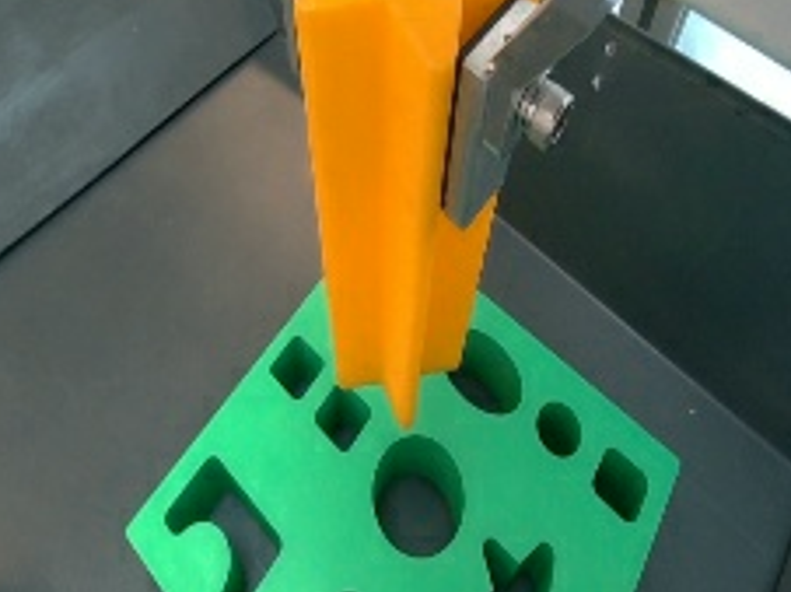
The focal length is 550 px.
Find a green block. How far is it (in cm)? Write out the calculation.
Position in the image: (540, 478)
Opposite edges: (162, 481), (673, 481)
Size in pixels = 673 - 162 = 511 px
Physical size ≈ 29.8 cm
Distance = focal length × physical size / size in pixels = 550 × 29.8 / 511 = 32.1 cm
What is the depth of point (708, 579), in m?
0.335
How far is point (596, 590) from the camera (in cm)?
28.9
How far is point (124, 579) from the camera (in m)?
0.341
